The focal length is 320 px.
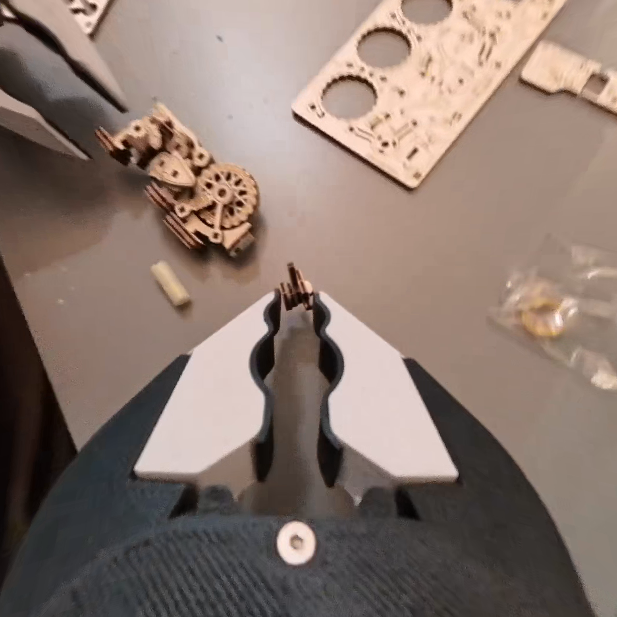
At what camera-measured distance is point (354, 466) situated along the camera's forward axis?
0.07 metres

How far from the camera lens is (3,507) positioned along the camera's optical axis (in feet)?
0.51

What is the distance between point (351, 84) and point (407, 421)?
21.0 cm

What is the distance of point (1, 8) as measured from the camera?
18.2 cm

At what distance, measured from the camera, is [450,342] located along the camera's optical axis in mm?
167

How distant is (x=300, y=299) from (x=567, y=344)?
136 mm

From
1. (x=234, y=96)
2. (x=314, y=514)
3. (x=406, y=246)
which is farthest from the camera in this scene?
(x=234, y=96)

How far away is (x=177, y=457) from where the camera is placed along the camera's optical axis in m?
0.06

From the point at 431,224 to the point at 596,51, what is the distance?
15.2 centimetres

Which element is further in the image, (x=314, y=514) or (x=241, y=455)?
(x=314, y=514)

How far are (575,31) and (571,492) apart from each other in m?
0.27

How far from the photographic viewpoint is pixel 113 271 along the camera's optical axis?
0.18 metres

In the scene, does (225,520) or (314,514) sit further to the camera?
(314,514)

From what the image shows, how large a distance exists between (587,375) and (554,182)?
0.11 metres

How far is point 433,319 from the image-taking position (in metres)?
0.17

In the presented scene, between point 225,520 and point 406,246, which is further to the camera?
point 406,246

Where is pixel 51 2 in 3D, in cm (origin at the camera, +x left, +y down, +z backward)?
(11.5, -13.6, -14.6)

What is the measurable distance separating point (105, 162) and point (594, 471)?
1.020 ft

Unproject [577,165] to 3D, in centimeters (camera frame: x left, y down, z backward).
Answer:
(-15.1, -7.9, -18.8)

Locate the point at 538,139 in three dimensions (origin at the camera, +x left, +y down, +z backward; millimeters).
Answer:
(-132, -96, -193)

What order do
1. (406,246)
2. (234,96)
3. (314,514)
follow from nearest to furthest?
1. (314,514)
2. (406,246)
3. (234,96)

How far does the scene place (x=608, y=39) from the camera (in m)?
0.21

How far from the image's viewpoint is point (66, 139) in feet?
0.53
